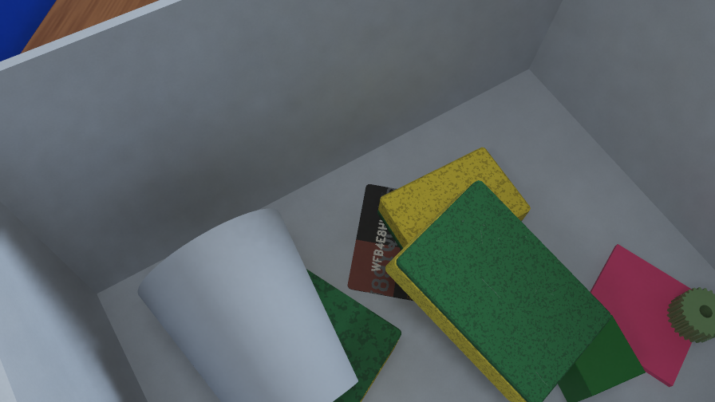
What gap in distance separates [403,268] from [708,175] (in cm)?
23.8

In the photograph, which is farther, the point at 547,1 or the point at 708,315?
the point at 547,1

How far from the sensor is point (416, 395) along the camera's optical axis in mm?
395

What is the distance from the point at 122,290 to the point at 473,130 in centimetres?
29.4

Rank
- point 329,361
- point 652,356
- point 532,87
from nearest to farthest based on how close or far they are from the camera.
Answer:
point 329,361 < point 652,356 < point 532,87

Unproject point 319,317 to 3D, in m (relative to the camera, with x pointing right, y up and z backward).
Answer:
(-0.020, -0.061, -0.318)

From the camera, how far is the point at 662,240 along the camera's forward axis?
0.458 meters

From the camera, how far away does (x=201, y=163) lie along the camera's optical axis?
14.02 inches

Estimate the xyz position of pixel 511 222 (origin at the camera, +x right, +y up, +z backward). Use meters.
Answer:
(0.089, -0.013, -0.350)

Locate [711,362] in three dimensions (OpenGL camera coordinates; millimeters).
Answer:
(246, -112, -418)

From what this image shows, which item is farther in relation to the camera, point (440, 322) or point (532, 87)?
point (532, 87)

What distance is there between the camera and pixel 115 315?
0.407 meters

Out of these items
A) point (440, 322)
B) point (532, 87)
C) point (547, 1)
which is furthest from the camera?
point (532, 87)

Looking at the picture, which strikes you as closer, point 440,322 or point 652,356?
point 440,322

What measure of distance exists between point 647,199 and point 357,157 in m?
0.231

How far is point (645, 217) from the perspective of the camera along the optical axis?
1.530 feet

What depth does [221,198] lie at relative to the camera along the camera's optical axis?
40.3cm

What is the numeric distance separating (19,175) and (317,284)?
181mm

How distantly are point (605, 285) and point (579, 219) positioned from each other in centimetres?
5.5

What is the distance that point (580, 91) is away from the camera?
0.484 metres

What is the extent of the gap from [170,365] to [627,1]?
1.277 ft

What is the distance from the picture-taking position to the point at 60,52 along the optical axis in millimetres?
237

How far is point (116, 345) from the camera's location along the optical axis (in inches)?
14.96
